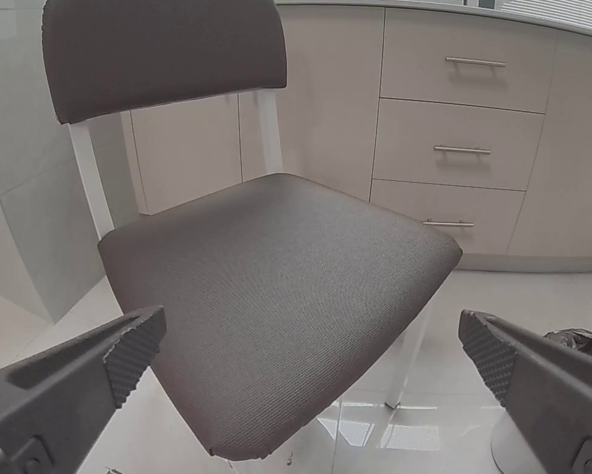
(1) Depth-wise, which is further back, the point at (586,176) or the point at (81,56)?
Solution: The point at (586,176)
(2) Taking depth into account, what's the distance between the point at (441,65) and the point at (81,56)? A rough figure will do.
Solution: 729 mm
(3) Compute the depth of the point at (399,162) in camera coordinates. A rough figure will do.
Solution: 799 mm
